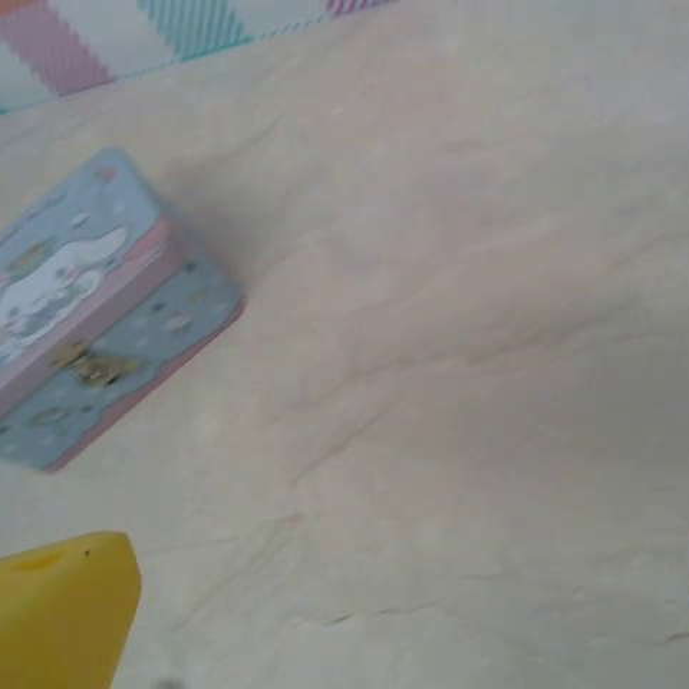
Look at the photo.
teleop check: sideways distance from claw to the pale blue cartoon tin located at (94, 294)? left 17.0 cm
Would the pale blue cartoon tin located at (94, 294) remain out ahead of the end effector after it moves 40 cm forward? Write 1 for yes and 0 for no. 0
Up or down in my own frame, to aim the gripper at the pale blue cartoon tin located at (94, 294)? down
